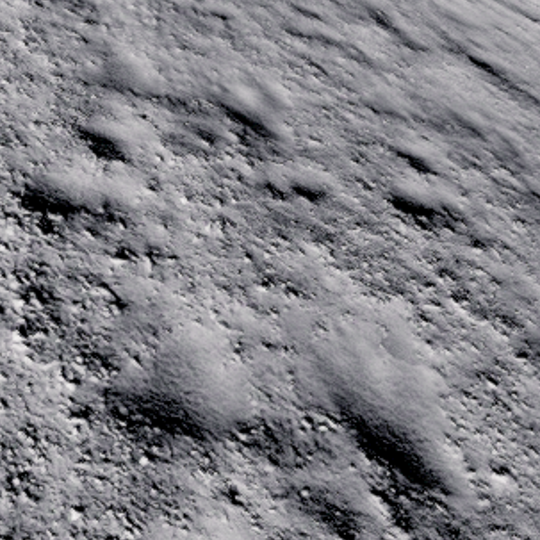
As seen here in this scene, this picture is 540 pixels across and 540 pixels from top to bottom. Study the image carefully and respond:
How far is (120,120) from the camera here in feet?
20.3

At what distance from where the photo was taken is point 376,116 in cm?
810

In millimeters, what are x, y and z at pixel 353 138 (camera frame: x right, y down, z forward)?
(1126, -1804, 7514)

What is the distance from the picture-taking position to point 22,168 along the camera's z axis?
5.30 meters

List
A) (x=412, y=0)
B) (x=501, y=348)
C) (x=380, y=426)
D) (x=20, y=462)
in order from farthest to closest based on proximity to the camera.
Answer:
1. (x=412, y=0)
2. (x=501, y=348)
3. (x=380, y=426)
4. (x=20, y=462)

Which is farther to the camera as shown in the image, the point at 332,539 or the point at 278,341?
the point at 278,341

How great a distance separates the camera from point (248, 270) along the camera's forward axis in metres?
5.42

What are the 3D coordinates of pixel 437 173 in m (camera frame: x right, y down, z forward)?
(2.24, -1.33, 7.59)

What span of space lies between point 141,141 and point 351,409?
136 inches

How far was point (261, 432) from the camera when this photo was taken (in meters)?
4.46

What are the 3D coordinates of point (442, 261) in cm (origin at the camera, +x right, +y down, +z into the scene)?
(190, -15, 642)

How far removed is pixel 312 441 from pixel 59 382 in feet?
6.18

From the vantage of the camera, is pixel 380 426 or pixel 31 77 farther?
pixel 31 77

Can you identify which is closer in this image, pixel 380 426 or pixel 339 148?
pixel 380 426

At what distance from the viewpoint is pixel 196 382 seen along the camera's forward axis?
454cm

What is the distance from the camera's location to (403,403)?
16.5 ft

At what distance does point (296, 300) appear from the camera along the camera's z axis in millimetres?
5384

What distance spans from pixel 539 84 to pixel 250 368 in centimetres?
964

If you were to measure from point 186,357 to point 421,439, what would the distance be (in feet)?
6.46

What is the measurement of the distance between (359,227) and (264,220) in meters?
1.12

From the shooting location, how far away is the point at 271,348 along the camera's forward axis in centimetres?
496

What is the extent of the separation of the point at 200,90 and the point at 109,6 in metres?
2.21

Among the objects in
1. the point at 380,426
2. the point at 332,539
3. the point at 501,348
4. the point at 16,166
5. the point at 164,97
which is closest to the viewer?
the point at 332,539
